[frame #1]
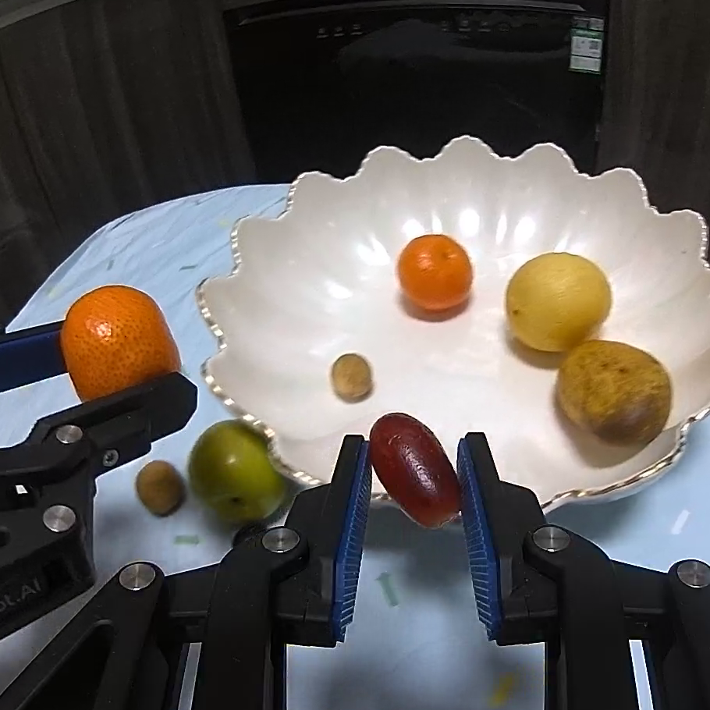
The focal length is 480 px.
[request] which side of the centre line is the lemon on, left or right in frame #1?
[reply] right
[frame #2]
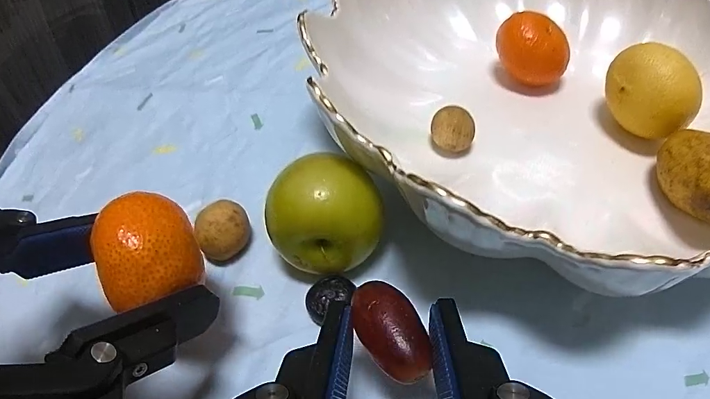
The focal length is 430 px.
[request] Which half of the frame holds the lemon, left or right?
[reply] right
